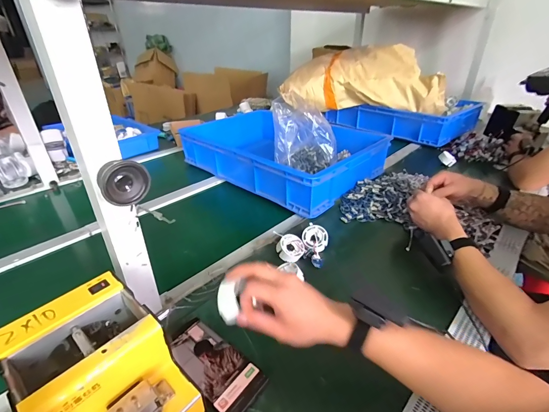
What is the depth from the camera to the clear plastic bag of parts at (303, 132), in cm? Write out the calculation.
Edge pixels: (306, 107), (307, 172)
Physical size parallel to the image plane: about 19.4 cm
Apparent size = sqrt((307 - 306)^2 + (172 - 107)^2) = 65 px
Focal length: about 290 px
Distance = focal length * physical size / apparent size = 290 * 19.4 / 65 = 86.6 cm
